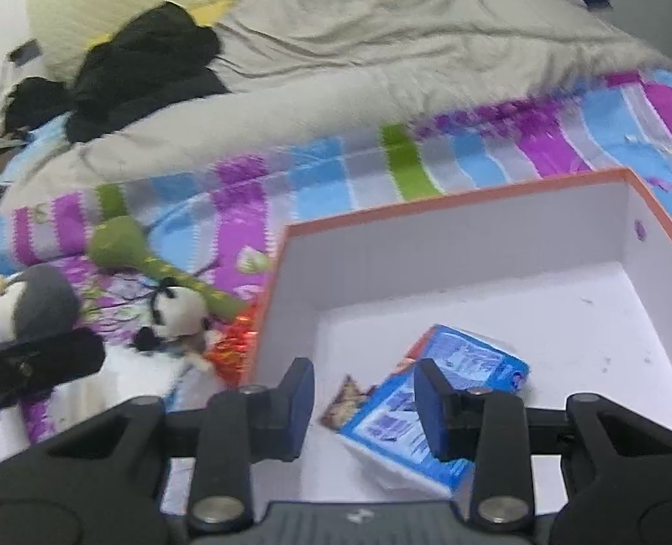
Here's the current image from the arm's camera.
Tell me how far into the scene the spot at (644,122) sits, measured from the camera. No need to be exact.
About 59 cm
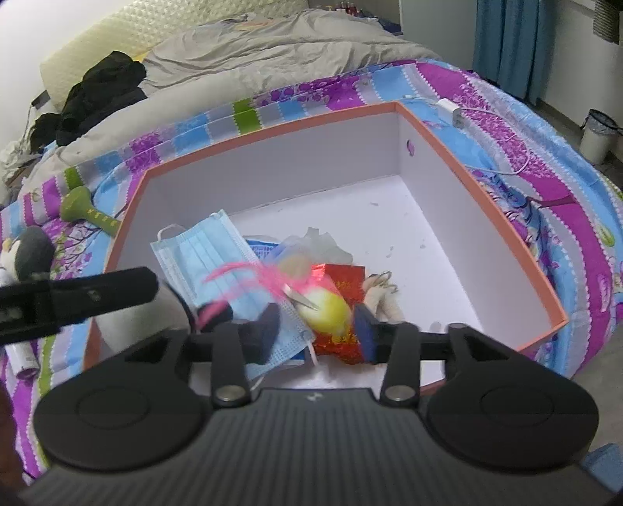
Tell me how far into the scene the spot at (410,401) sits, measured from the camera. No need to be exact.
About 5 cm
